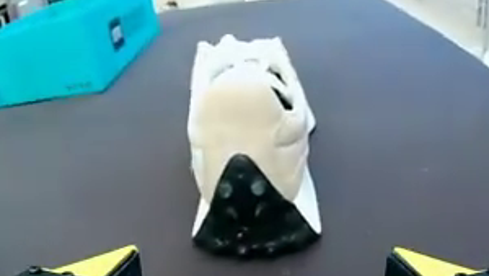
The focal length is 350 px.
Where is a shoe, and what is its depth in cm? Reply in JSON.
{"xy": [246, 123], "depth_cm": 20.1}
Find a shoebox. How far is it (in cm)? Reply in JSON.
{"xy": [72, 44], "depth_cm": 48.0}
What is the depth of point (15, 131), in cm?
43.5
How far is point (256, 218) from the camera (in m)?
0.214
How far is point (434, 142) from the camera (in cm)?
32.7
